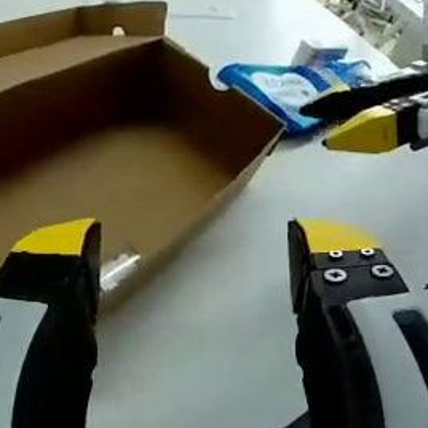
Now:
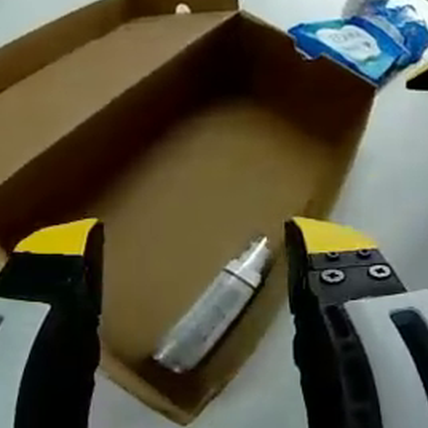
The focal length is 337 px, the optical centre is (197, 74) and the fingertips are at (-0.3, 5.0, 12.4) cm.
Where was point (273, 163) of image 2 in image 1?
[169, 186]
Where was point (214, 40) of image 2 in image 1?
[133, 60]
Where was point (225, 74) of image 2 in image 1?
[145, 97]
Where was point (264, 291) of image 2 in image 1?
[133, 302]
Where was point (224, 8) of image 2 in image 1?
[151, 34]
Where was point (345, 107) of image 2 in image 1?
[252, 142]
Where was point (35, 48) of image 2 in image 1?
out of view
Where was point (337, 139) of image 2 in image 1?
[236, 171]
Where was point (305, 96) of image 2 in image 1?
[214, 127]
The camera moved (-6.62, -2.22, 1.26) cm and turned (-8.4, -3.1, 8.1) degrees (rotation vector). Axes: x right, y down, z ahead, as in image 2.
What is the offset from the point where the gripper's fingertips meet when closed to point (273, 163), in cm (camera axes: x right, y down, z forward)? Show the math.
In image 1: (169, 186)
Lens distortion: small
Without the rotation = (169, 186) rotated by (8.4, 3.1, -8.1) degrees = (200, 135)
Shift in x = 200 - 273 = -73 px
Pixels from centre = 200 - 197 = 3 px
Depth = (focal length × move right - pixels from centre × move ahead) / shift = (337 × (-6.62) - 3 × 1.26) / (-73) = (-2230.94 - 3.78) / (-73) = -2234.72 / (-73) = 30.6 cm
Right of the camera ≈ 7.2 cm
Down from the camera ≈ 8.4 cm
From the fingertips = (right, down, depth) - fingertips = (7.2, 8.4, 30.6) - (-0.3, 5.0, 12.4) = (7.5, 3.4, 18.2) cm
If I closed now, would that point be between the fingertips? no
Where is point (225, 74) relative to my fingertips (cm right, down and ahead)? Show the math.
In image 1: (145, 97)
Lens distortion: small
Without the rotation = (145, 97) rotated by (8.4, 3.1, -8.1) degrees = (164, 53)
Shift in x = 164 - 225 = -61 px
Pixels from centre = 164 - 197 = -33 px
Depth = (focal length × move right - pixels from centre × move ahead) / shift = (337 × (-6.62) - (-33) × 1.26) / (-61) = (-2230.94 - (-41.58)) / (-61) = -2189.36 / (-61) = 35.9 cm
Right of the camera = (x - centre x) × depth / focal length = (225 - 197) × 35.9 / 337 = 3.0 cm
Down from the camera = (y - centre y) × depth / focal length = (74 - 74) × 35.9 / 337 = 0.0 cm
From the fingertips = (right, down, depth) - fingertips = (3.0, 0.0, 35.9) - (-0.3, 5.0, 12.4) = (3.3, -5.0, 23.5) cm
If I closed now, would that point be between the fingertips? no
